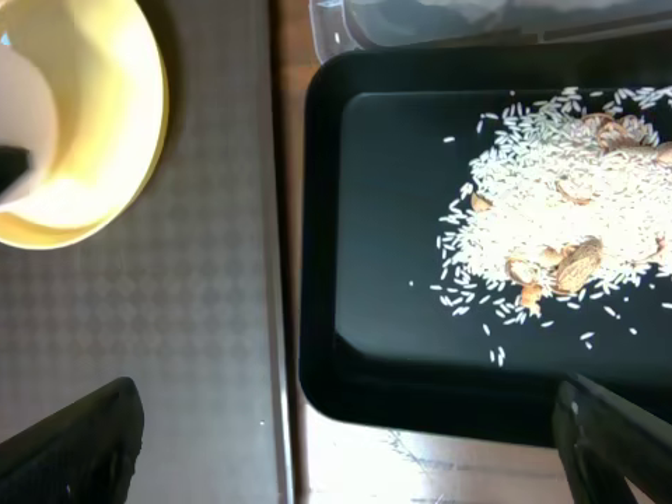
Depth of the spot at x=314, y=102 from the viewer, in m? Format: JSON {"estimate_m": 0.23}
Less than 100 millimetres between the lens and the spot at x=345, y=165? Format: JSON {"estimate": false}
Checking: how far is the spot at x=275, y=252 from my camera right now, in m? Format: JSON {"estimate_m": 0.27}
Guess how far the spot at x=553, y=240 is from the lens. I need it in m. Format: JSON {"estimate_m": 0.24}
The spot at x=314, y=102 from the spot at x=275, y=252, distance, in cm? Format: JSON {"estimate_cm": 9}
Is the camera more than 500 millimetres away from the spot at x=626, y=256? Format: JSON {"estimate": false}
